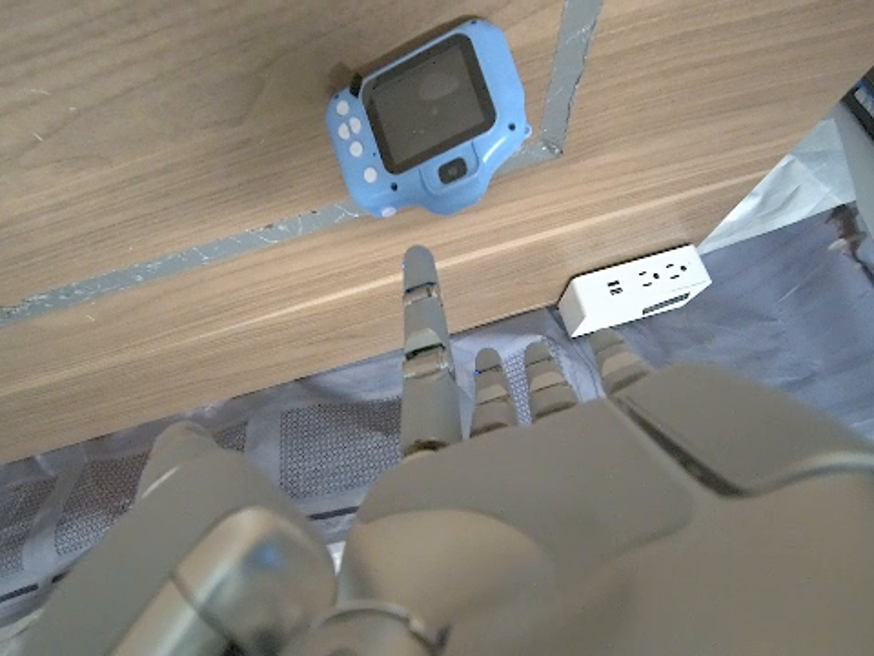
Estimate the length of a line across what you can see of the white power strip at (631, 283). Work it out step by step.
Physical size ≈ 6.7 cm
Opposite edges: (625, 261), (641, 318)
Size in pixels = sqrt((641 - 625)^2 + (318 - 261)^2) = 59 px
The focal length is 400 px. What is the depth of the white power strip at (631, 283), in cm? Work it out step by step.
Depth = focal length * physical size / size in pixels = 400 * 6.7 / 59 = 45.4 cm
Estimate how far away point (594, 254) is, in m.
0.41
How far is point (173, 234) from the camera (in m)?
0.24
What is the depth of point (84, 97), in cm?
15.9
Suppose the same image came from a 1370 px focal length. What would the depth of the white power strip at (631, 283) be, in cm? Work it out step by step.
Depth = focal length * physical size / size in pixels = 1370 * 6.7 / 59 = 155.6 cm
